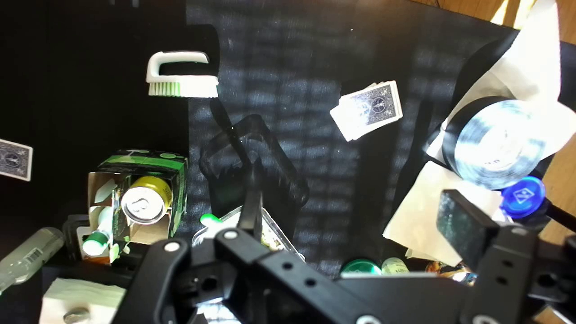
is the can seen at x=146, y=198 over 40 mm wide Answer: Yes
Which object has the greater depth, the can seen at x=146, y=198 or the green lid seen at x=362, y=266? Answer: The green lid is further away.
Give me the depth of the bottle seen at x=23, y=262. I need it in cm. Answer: Somewhere near 52.3 cm.
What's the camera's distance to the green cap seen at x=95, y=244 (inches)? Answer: About 17.2 in.
